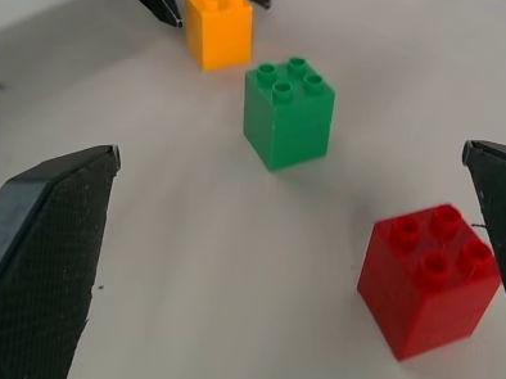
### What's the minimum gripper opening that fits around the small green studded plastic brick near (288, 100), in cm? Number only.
4.3

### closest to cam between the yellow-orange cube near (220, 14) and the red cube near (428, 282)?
red cube

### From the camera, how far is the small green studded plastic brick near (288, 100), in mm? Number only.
222

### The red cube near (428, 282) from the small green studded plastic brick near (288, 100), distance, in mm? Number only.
99

